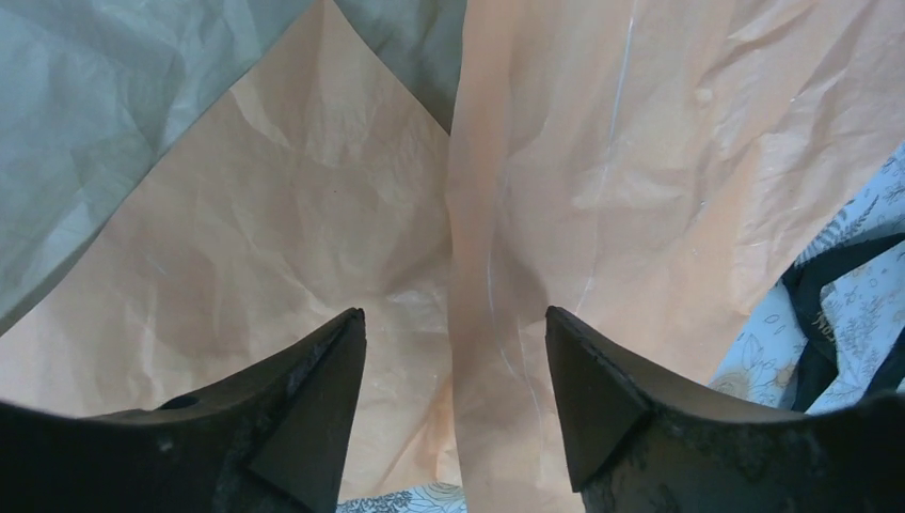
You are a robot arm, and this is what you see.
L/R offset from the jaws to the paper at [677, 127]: 0.073m to the right.
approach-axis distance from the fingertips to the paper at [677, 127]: 0.049m.
